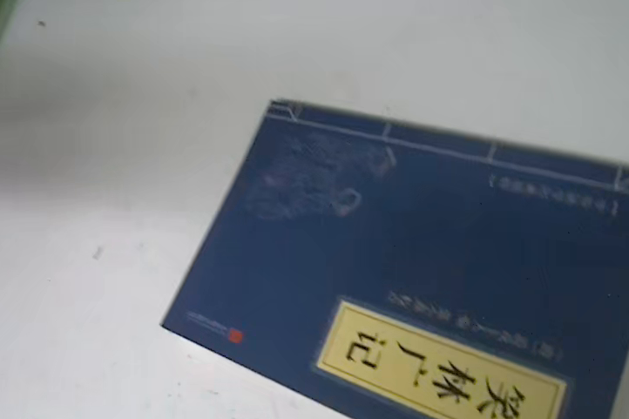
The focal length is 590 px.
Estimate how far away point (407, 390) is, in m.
0.24
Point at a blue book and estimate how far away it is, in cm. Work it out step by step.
Location: (419, 272)
Edges: (238, 172), (627, 351)
Span in the image = √((627 − 238)² + (351 − 172)²) = 428 px
Actual span ≈ 18.6 cm
Depth = focal length × actual span ÷ span in the image = 590 × 18.6 ÷ 428 = 25.6 cm
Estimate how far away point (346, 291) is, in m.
0.27
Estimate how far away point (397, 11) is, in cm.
31.9
